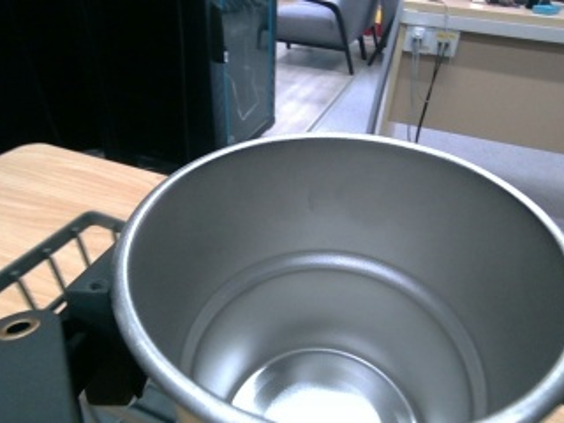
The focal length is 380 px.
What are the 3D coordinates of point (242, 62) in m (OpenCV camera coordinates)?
(-0.165, -0.627, 1.616)

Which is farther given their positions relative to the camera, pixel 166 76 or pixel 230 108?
pixel 230 108

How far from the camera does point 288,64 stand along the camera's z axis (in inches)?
123.03

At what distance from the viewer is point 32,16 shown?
1.151 m

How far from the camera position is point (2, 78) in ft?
3.652

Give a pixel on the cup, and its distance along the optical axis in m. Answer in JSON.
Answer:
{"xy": [346, 291], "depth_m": 0.123}

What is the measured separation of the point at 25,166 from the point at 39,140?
0.931 meters

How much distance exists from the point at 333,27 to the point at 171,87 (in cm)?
159.6

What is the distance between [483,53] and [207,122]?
97.0 cm

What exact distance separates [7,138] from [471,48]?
1483mm

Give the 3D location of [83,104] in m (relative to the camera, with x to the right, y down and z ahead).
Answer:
(-0.714, -0.385, 1.398)

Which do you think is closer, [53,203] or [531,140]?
[53,203]

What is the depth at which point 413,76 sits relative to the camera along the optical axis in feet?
4.414

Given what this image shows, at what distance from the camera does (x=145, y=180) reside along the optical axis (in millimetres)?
460

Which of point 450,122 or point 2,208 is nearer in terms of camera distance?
point 2,208

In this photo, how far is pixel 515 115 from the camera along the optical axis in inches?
51.62

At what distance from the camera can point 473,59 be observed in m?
1.254

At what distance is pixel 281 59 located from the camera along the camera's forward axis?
324.7 centimetres
